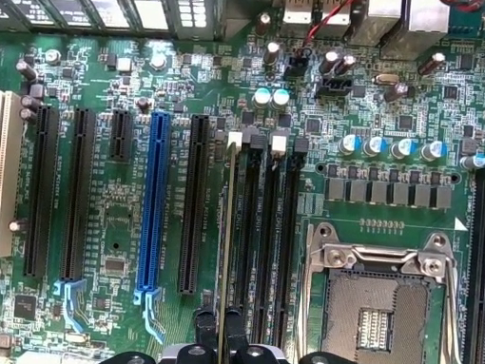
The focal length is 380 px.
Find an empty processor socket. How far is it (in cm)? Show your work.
Location: (374, 317)
Edge pixels: (328, 322), (421, 332)
Span in the image = sqrt((421 - 328)^2 + (332 - 322)^2) = 94 px
True span ≈ 4.6 cm
Depth = focal length * true span / span in the image = 380 * 4.6 / 94 = 18.6 cm
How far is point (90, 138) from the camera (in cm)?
19.7
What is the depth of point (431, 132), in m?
0.19
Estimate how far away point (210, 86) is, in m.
0.20
